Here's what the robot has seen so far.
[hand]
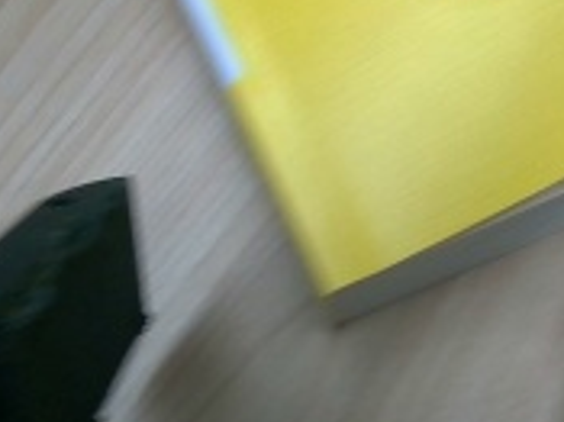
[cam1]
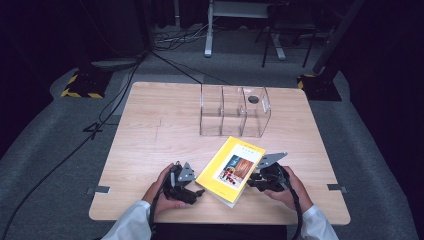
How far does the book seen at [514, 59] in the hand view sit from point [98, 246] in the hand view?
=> Straight line: 6.2 cm.
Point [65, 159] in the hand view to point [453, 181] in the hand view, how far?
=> Close to 7.0 cm.
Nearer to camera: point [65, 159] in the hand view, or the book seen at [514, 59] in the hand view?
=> The book seen at [514, 59] in the hand view is closer.
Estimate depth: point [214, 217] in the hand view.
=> It's 12.0 cm away.
